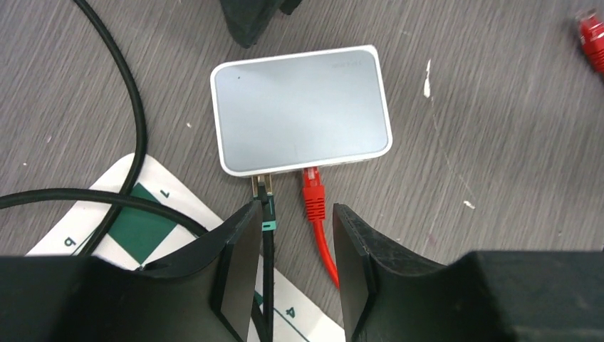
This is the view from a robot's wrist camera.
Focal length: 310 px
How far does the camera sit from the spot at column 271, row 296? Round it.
The spot at column 271, row 296 sits about 7 inches away.
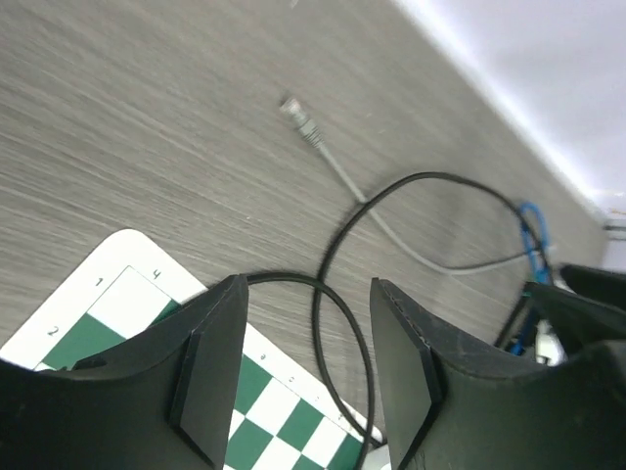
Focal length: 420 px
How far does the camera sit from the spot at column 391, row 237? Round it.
The spot at column 391, row 237 sits about 16 inches away.
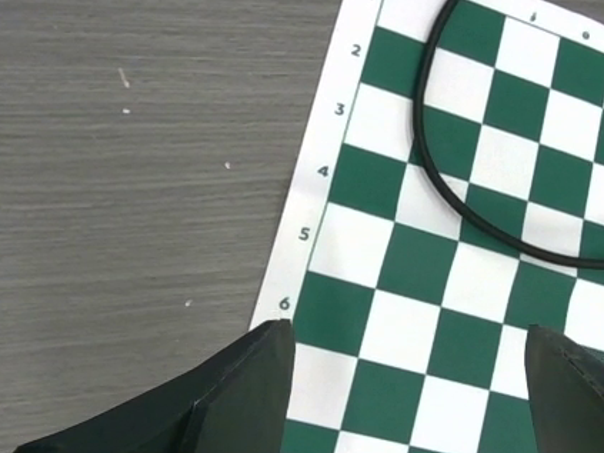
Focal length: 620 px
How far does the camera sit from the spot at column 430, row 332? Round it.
The spot at column 430, row 332 sits about 13 inches away.
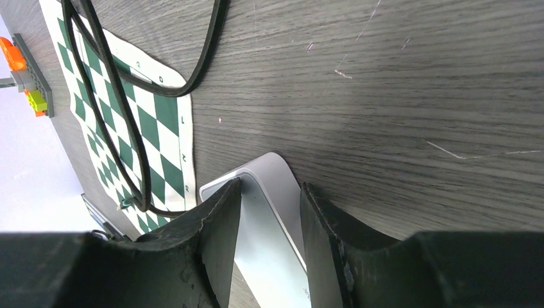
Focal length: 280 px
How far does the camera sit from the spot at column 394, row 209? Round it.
The spot at column 394, row 209 sits about 5 inches away.
